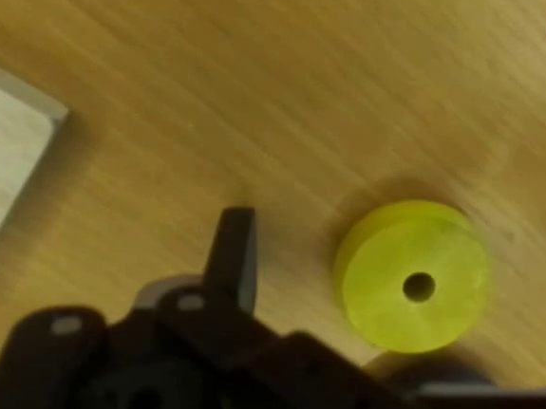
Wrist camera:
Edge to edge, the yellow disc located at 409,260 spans 0.036 metres.
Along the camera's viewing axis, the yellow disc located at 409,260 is 0.158 metres out.
